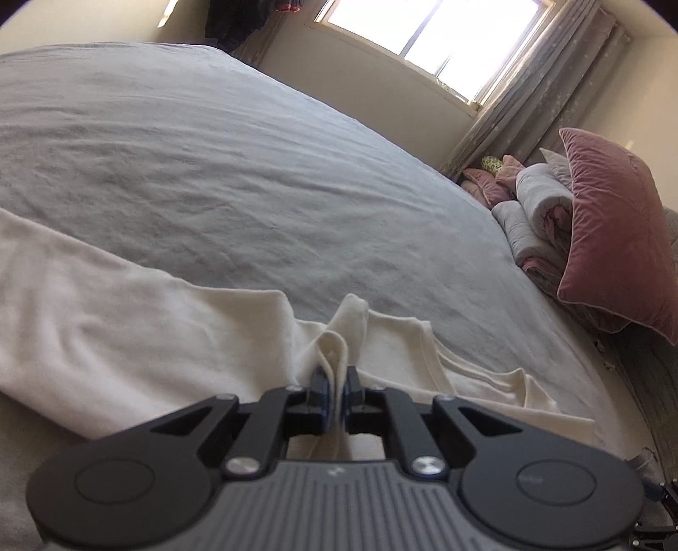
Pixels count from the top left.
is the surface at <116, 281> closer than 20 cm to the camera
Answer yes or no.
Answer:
yes
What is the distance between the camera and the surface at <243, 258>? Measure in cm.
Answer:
22
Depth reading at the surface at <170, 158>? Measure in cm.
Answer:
26
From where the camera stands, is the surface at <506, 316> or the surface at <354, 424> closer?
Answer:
surface at <354, 424>
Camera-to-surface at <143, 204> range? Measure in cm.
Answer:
20
